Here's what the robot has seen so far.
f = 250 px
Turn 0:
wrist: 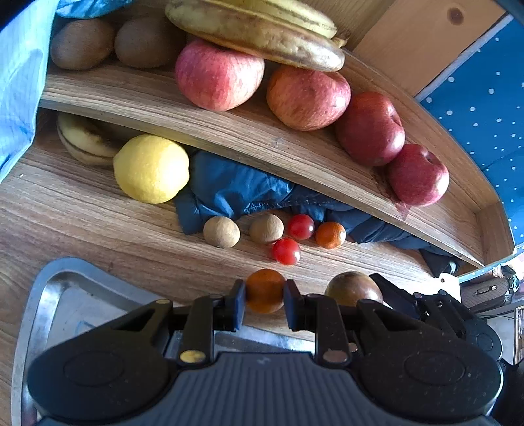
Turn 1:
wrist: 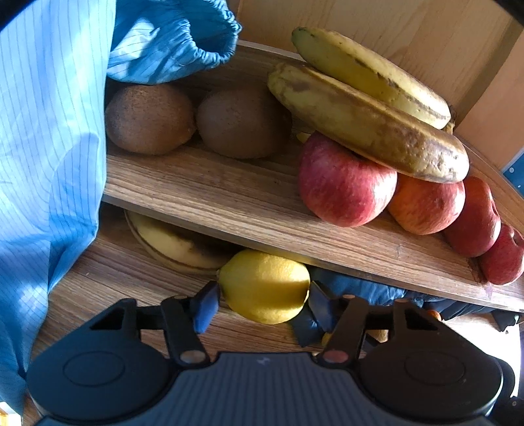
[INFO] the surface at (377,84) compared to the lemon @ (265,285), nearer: surface at (377,84)
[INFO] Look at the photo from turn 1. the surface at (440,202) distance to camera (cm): 13.2
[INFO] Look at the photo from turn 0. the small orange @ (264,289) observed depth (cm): 13.9
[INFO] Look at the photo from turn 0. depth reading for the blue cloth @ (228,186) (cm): 18.8
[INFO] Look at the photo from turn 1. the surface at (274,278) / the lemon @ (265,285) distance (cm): 0.7
